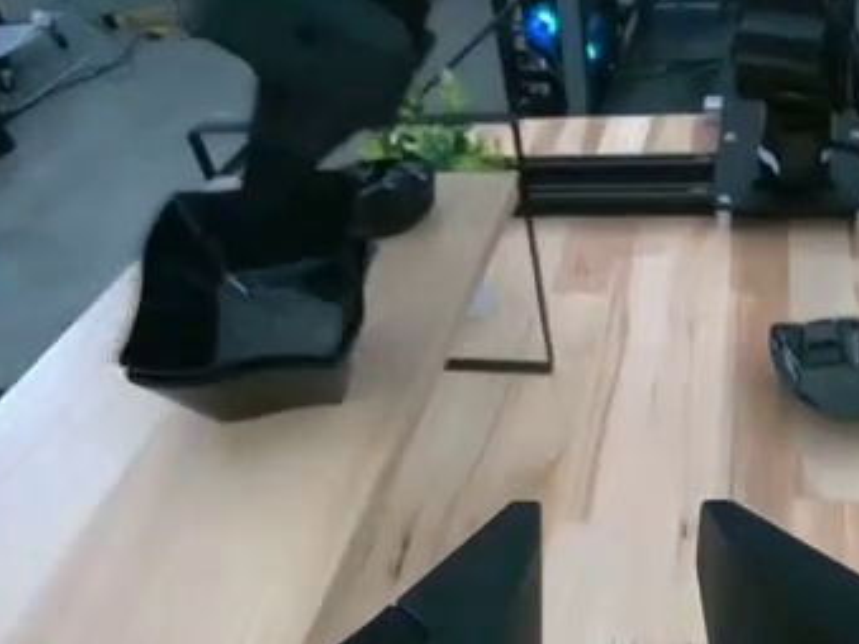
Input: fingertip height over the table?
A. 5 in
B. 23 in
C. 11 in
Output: C. 11 in
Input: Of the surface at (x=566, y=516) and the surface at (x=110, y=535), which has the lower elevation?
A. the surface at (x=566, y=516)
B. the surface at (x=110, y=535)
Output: A. the surface at (x=566, y=516)
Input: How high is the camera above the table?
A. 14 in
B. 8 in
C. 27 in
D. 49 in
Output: A. 14 in
